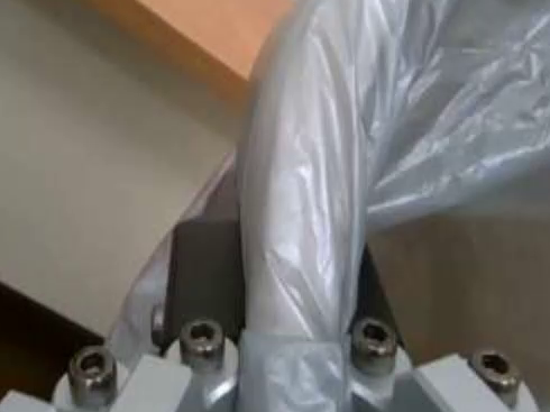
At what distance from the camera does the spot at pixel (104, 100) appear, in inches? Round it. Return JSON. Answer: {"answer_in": 10}
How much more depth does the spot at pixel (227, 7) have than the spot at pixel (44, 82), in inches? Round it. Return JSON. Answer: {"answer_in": 4}
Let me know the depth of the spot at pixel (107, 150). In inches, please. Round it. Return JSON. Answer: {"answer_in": 11}
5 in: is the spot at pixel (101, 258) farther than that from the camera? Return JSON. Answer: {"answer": true}
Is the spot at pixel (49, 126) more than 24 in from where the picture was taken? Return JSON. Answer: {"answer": false}
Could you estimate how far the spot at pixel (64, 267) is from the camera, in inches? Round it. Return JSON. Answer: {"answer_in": 12}
